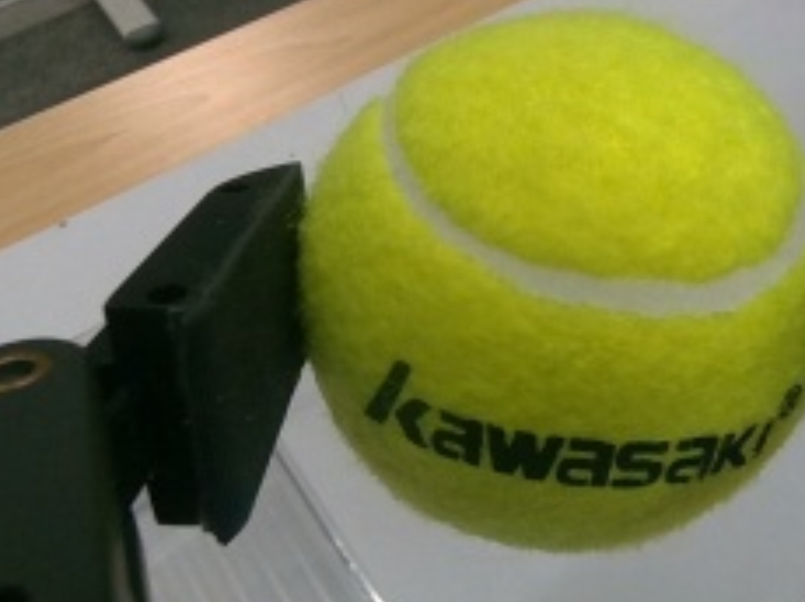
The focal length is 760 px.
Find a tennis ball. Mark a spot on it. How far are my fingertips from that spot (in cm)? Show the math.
Where the fingertips would meet: at (544, 251), depth ≈ 10.8 cm
Tennis ball: at (568, 236), depth ≈ 8.1 cm
Forward = object depth − fingertip depth = 8.1 − 10.8 = -2.7 cm
Right of the fingertips ≈ 0.1 cm
Down from the fingertips ≈ 0.0 cm
Straight-line distance = √(forward² + right² + down²) = √((-2.7)² + 0.1² + 0.0²) = 2.7 cm
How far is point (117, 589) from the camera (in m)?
0.053
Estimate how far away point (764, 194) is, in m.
0.090
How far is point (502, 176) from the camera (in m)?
0.084
